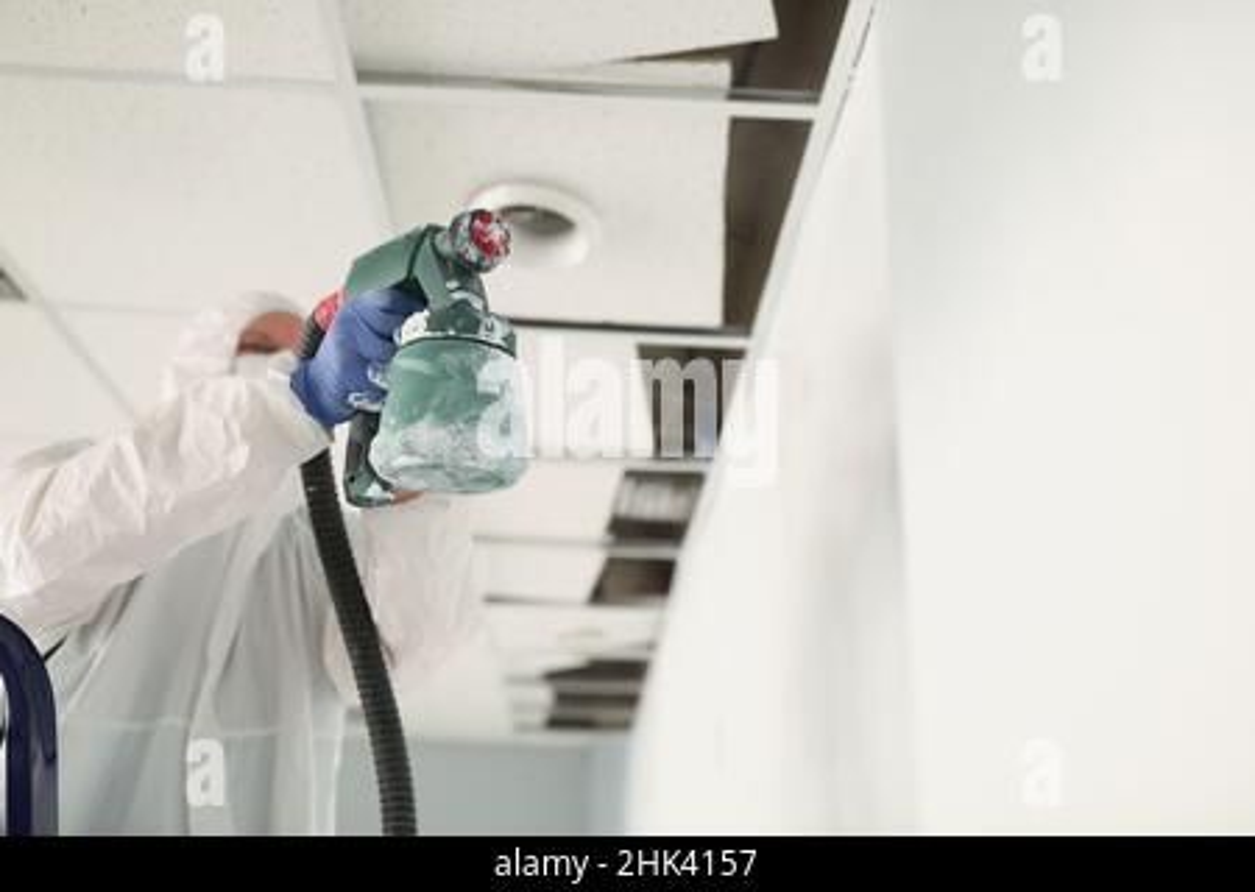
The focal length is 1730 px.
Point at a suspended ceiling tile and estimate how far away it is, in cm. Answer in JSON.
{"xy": [601, 174], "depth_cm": 243.8}
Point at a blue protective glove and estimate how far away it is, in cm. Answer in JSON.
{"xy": [355, 358], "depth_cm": 163.7}
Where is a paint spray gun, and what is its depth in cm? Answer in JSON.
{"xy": [439, 369], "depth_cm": 151.7}
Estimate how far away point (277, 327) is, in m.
2.083
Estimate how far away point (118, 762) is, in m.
1.961
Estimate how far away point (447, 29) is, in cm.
216.8
